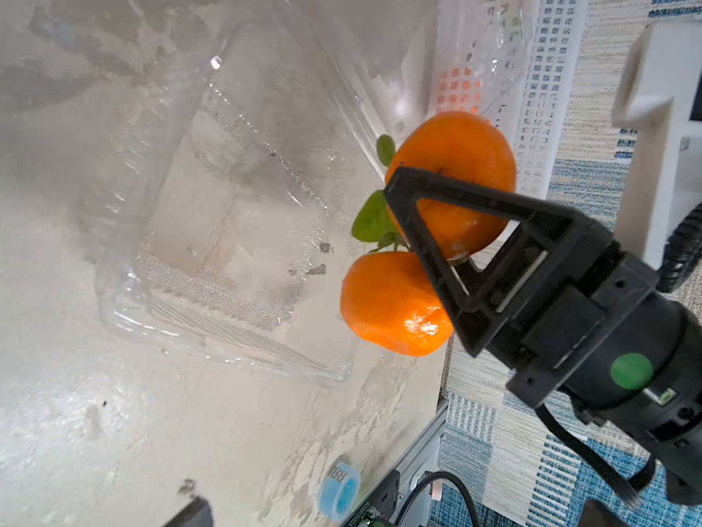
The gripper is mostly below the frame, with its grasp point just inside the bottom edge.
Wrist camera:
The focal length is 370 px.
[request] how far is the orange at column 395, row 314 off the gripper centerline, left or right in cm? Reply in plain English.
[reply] Measured left/right from the fingertips, the orange at column 395, row 314 sits 0.2 centimeters to the left.
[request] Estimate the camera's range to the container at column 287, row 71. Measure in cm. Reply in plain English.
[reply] In camera coordinates, the container has a depth of 22.5 centimeters.
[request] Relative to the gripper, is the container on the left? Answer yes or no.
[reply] yes
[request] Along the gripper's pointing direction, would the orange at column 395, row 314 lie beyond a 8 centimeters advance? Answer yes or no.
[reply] yes
